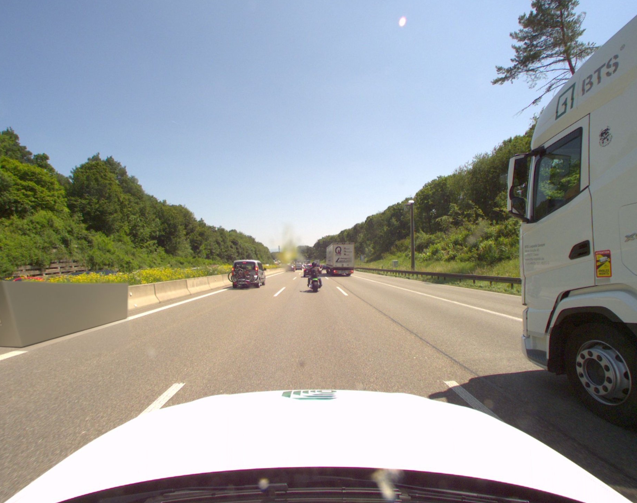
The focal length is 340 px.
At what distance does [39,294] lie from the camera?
8.30 m

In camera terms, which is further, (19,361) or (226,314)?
(226,314)

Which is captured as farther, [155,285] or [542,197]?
[155,285]

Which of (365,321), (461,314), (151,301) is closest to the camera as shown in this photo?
(365,321)

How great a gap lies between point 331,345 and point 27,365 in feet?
16.3

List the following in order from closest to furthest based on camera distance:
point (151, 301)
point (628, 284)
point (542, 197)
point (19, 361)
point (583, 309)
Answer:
point (628, 284)
point (583, 309)
point (542, 197)
point (19, 361)
point (151, 301)

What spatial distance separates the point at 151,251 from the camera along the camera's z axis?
71.5 m

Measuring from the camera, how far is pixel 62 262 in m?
38.6

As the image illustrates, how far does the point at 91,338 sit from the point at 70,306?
7.32ft

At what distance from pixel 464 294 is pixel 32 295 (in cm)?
1636

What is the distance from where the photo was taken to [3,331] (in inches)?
254

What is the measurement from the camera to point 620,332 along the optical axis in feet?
11.0

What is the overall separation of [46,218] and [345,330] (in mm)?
45441

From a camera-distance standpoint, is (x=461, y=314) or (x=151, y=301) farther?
(x=151, y=301)

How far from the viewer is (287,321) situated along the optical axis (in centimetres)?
887

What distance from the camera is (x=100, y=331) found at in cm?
772

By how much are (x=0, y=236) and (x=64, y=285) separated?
3263cm

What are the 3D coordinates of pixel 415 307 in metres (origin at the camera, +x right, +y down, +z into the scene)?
(3.28, 1.89, 11.54)

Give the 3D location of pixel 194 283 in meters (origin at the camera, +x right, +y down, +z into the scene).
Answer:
(-6.71, 1.74, 17.82)

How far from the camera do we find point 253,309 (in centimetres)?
1123

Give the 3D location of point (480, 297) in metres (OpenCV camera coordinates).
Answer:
(6.82, 1.95, 14.43)

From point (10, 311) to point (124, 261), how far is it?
50329mm

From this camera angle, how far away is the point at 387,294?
16.1 m
